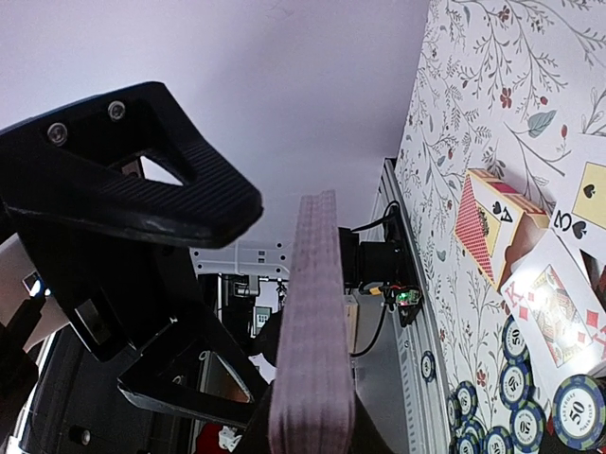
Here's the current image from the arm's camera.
<question>On which side, left or right, of the fingers is the spade card at [579, 213]?
Options: left | right</question>
<answer>right</answer>
<question>how far ahead along the gripper direction is the spade card at [579, 213]
Options: 97 mm | 61 mm</question>
<answer>61 mm</answer>
